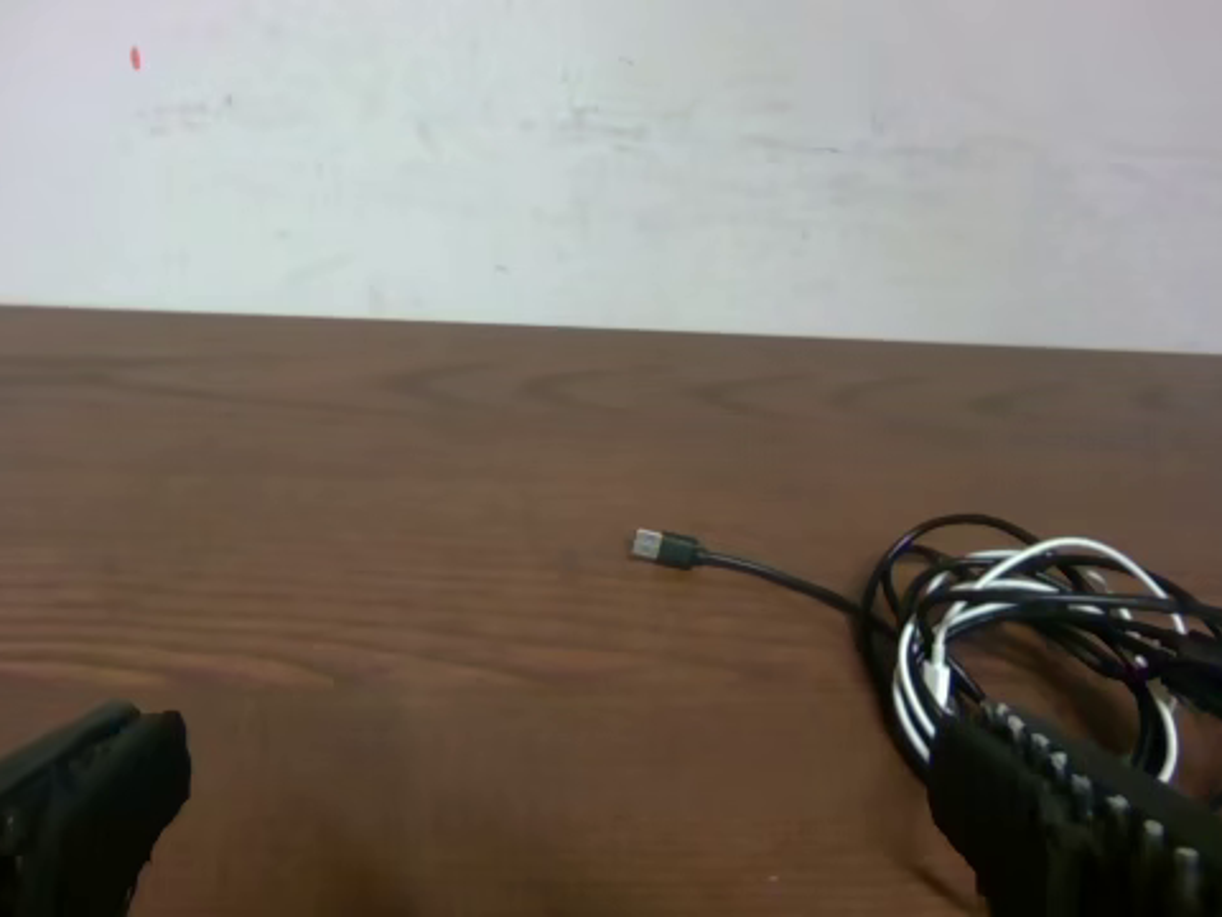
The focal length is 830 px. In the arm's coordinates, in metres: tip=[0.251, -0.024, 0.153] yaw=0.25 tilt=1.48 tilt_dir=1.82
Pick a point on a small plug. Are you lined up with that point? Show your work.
Small plug: pixel (668, 548)
Spot straight below the gripper: below the picture
Gap right in the picture ~ 0.061 m
Gap up in the picture ~ 0.246 m
Picture right, in the arm's axes = (cos(yaw), sin(yaw)) = (cos(0.25), sin(0.25)) = (0.969, 0.247)
Picture up, in the arm's axes = (-sin(yaw), cos(yaw)) = (-0.247, 0.969)
Move = gap right * picture right + gap up * picture up = 0.061 * (0.969, 0.247) + 0.246 * (-0.247, 0.969) = (-0.002, 0.253) m
Goal = tip + move = (0.251, -0.024) + (-0.002, 0.253) = (0.249, 0.229) m
Distance to move = sqrt((-0.002)**2 + 0.253**2) = 0.253 m
Lined up (within 0.02 m)? 0.253 >= 0.02, so no
